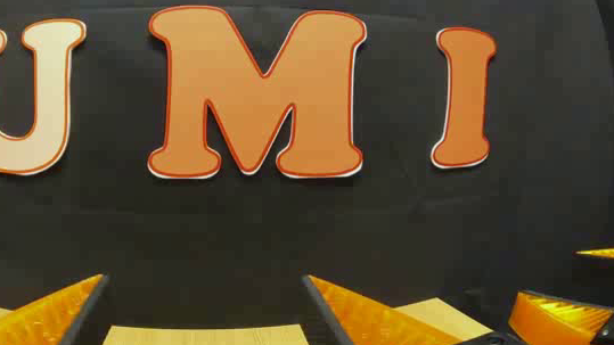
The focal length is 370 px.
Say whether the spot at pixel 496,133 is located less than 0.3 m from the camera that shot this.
No
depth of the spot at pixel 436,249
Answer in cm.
~75.9 cm
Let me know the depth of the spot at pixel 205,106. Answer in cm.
~56.2 cm
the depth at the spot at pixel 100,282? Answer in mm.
~133 mm
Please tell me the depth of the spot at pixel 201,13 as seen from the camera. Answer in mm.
~539 mm
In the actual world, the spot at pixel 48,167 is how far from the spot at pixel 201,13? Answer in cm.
~42.2 cm
